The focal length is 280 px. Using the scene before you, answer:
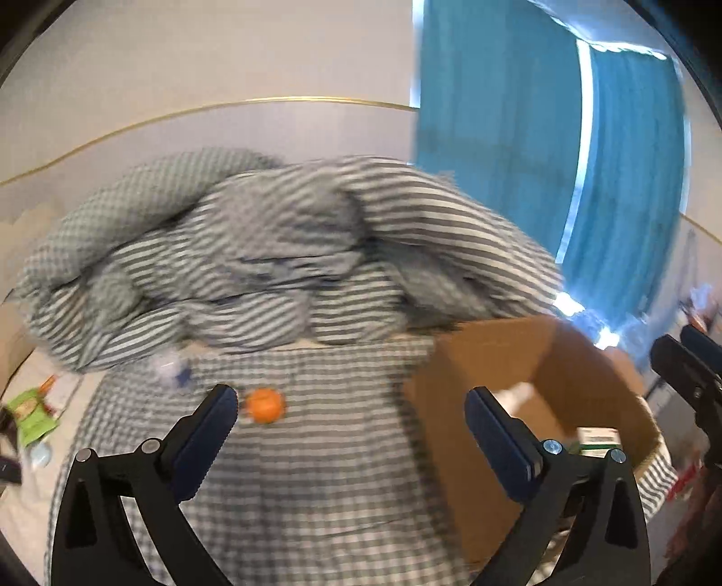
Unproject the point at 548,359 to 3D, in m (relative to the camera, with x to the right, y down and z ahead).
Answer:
(0.348, 0.089, 0.395)

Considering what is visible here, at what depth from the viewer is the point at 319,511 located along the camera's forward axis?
0.269 meters

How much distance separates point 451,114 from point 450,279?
1.283 meters

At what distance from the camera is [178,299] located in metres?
0.475

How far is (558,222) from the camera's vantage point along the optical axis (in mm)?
1681

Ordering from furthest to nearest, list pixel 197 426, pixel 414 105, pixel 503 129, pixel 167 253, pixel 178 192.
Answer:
pixel 503 129
pixel 414 105
pixel 167 253
pixel 178 192
pixel 197 426

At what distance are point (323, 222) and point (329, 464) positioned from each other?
35.3cm

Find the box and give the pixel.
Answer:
(533, 387)

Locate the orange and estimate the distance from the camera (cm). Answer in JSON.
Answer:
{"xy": [266, 404], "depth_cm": 37.2}

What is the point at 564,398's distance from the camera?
1.141ft

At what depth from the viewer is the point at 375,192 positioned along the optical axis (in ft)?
1.262

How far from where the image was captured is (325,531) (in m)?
0.248

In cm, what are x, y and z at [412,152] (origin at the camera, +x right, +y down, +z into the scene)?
(30.4, -77.1, 119.8)

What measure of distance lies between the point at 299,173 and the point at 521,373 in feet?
1.643

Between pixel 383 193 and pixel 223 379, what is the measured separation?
1.325ft

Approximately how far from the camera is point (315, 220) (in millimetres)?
411

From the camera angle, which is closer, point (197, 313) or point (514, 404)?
point (514, 404)

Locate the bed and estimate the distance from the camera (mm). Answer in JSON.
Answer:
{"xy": [325, 450], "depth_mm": 348}

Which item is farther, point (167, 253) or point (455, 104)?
point (455, 104)

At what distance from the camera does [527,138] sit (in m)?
1.281
